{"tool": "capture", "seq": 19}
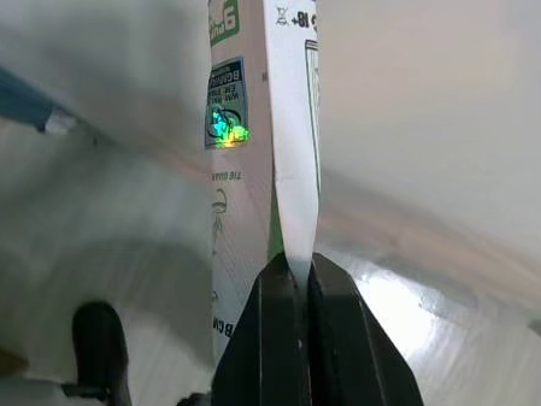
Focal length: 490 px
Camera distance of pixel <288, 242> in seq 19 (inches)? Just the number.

3.7

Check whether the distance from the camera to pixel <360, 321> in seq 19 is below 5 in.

yep

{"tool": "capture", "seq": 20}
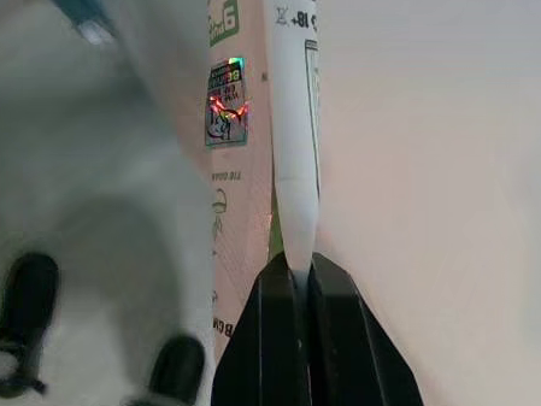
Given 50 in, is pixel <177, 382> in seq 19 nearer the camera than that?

yep

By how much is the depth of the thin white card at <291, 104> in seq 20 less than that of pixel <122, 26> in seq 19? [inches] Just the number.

5.6

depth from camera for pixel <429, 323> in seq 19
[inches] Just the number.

27.1

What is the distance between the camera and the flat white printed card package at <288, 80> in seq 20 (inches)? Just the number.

4.0

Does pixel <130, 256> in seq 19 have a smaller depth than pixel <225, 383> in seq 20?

nope

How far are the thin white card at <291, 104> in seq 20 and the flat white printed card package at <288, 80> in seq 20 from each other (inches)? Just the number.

0.2

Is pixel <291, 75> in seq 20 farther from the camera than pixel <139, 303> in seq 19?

nope

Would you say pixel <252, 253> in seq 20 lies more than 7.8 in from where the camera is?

nope

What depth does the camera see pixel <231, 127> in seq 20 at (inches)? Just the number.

5.2

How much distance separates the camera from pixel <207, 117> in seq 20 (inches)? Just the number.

5.8

